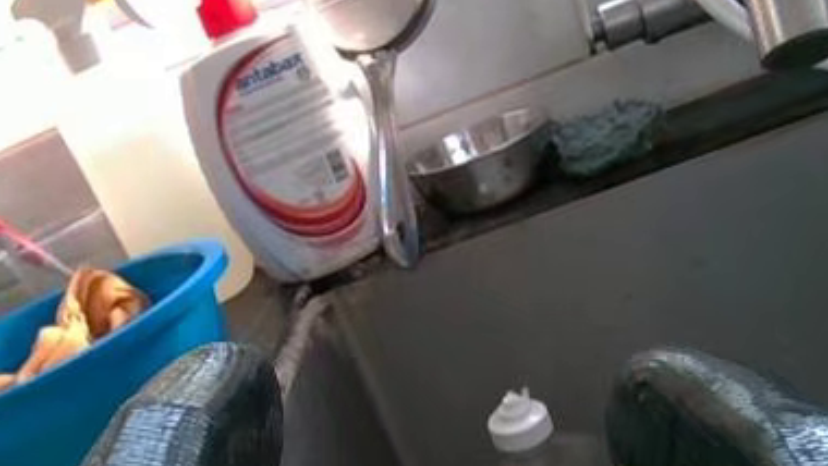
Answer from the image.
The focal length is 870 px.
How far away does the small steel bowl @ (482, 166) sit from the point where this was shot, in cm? About 45.9 centimetres.
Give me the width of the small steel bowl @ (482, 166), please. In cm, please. About 7.3 centimetres.
